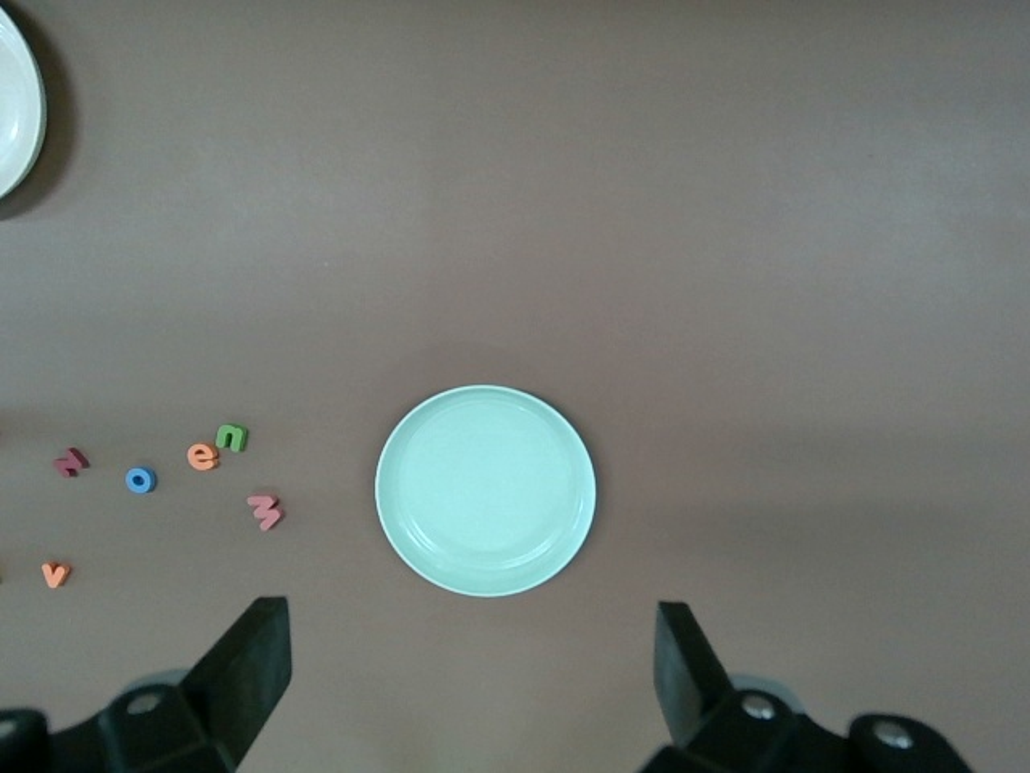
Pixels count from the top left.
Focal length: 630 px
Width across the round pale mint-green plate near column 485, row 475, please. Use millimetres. 198 millimetres
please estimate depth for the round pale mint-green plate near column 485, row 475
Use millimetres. 578 millimetres
